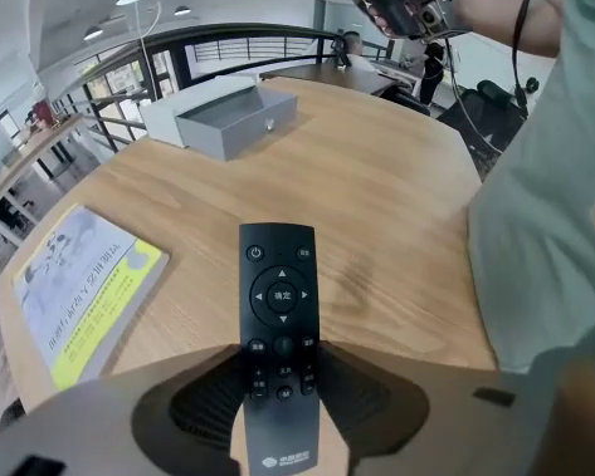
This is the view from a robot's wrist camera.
Query: the depth at the remote control at (278, 289), in mm?
Result: About 91 millimeters
Query: the depth at the grey box at (224, 118), in mm?
Result: About 388 millimeters
Query: the depth at pixel (172, 112), in mm?
Result: About 265 millimeters
Query: the depth at pixel (147, 210), in mm?
Result: About 225 millimeters
Query: the depth at pixel (126, 342), in mm?
Result: About 128 millimeters
Query: the depth at pixel (434, 226), in mm?
Result: About 258 millimeters
Query: what depth is pixel (337, 315) at
Use mm.
Result: About 174 millimeters
